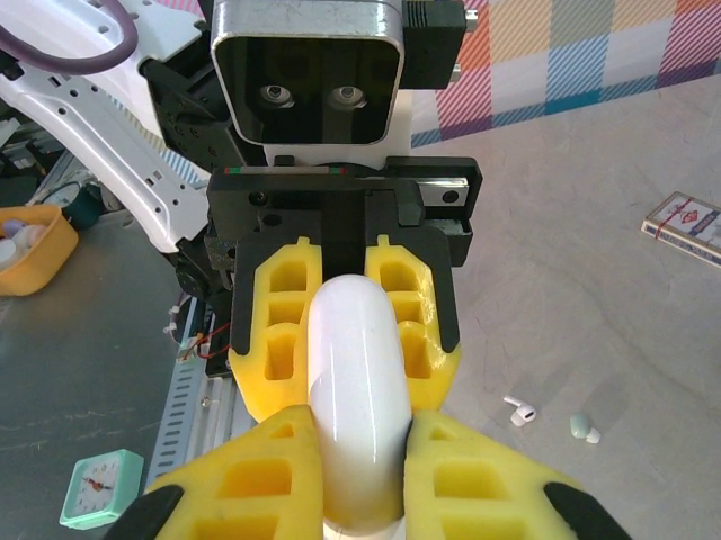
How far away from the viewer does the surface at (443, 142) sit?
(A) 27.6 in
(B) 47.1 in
(A) 27.6 in
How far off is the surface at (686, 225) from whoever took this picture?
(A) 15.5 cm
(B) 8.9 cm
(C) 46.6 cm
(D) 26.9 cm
(C) 46.6 cm
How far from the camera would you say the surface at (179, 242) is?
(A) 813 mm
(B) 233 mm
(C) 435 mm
(C) 435 mm
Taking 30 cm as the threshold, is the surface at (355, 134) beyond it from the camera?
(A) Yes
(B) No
(B) No
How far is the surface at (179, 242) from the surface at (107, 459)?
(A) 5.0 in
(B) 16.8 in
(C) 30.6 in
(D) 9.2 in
(D) 9.2 in
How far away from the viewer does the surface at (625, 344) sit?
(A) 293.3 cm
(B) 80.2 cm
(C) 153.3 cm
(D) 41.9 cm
(D) 41.9 cm
